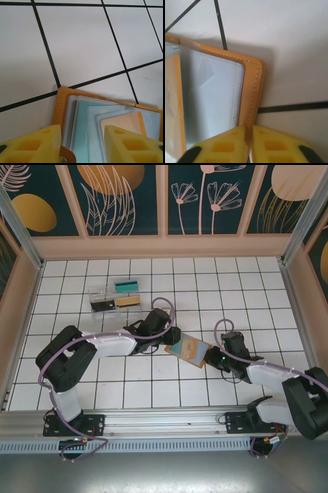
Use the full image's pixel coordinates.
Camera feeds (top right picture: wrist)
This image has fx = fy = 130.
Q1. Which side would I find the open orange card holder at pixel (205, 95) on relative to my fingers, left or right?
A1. left

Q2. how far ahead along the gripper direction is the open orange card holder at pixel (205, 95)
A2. 19 mm

